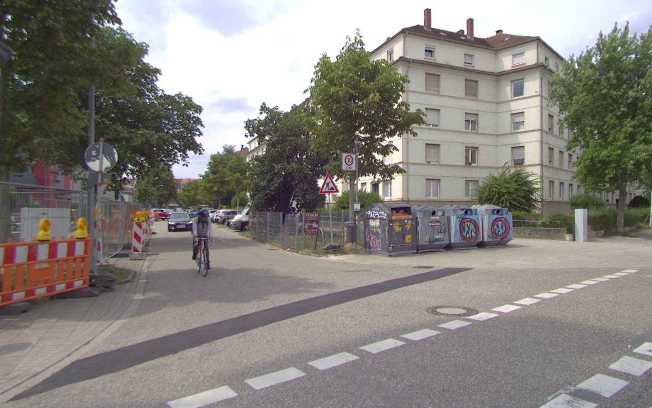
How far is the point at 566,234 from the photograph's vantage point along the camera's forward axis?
60.8 ft

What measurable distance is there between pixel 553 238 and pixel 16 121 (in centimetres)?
2025

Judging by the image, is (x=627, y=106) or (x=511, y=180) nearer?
(x=627, y=106)

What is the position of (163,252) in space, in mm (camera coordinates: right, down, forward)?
(-6651, 1901, 17135)

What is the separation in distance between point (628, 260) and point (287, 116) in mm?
17659

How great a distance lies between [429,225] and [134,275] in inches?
378

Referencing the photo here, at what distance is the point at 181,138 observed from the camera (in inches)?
869

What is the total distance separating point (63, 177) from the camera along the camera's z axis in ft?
148

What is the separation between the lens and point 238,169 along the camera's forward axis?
39.1 m

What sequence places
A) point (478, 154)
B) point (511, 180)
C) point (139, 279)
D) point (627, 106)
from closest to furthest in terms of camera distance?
1. point (139, 279)
2. point (627, 106)
3. point (511, 180)
4. point (478, 154)

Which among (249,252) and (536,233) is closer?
(249,252)

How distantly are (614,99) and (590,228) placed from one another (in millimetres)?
6627

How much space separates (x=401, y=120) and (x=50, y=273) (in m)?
12.4

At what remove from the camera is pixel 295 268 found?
36.9ft

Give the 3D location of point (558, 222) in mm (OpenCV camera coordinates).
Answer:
(10650, 807, 18920)

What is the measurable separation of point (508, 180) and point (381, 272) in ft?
58.5

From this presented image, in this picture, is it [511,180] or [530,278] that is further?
[511,180]

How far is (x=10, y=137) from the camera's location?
356 inches

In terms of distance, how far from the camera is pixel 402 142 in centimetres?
3507

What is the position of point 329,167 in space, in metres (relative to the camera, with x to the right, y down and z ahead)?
(0.14, -1.56, 18.54)

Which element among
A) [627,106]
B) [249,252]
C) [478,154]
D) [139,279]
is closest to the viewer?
[139,279]

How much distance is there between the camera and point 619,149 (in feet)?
66.5

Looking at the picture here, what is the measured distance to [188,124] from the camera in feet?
71.1
